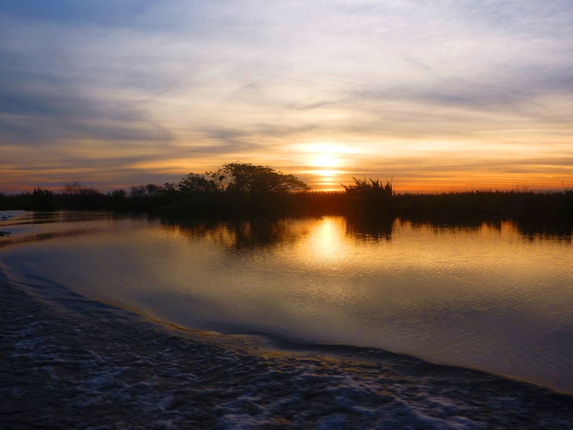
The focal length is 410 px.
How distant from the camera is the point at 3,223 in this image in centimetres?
1859

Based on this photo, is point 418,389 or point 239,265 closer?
point 418,389

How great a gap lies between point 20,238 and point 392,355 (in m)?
12.4

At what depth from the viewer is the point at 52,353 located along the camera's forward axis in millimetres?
3617

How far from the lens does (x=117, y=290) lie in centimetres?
577

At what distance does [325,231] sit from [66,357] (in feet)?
34.2

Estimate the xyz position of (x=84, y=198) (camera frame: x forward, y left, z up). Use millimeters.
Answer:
(49000, 23886, 1999)

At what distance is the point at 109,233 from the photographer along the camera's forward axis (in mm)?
13336

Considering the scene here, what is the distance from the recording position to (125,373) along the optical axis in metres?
3.19

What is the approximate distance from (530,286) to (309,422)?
436 centimetres

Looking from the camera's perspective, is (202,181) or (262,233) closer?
(262,233)

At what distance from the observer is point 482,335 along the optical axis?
3.82 metres

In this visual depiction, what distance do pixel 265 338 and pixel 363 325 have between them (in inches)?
40.0

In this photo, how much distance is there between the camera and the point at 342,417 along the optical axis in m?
2.57

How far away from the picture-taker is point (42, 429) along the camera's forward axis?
251 centimetres

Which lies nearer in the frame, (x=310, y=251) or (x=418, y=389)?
(x=418, y=389)

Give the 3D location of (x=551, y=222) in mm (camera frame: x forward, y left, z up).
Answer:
(16234, -10383, -303)

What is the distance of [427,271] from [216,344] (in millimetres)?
4012

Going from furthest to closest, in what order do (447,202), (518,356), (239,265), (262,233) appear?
(447,202), (262,233), (239,265), (518,356)

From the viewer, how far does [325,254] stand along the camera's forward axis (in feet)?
27.6

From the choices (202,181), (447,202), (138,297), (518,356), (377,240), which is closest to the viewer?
(518,356)

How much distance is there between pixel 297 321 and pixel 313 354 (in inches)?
32.1

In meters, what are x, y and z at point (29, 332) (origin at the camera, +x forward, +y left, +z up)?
(4.14, 2.57, -1.18)
